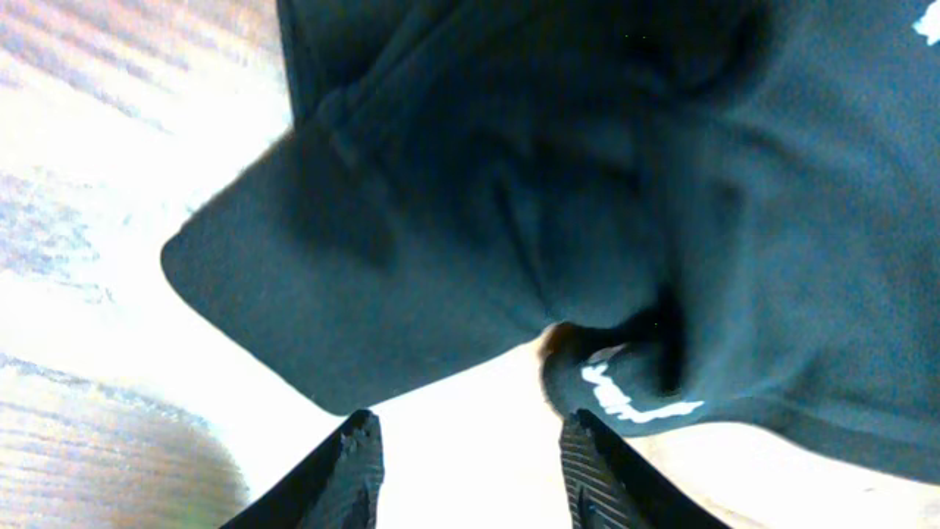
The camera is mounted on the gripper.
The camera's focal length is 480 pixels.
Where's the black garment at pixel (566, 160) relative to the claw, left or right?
Right!

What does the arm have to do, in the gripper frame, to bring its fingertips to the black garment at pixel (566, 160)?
1.0 inches to the right; 1.6 inches up; 2.5 inches forward

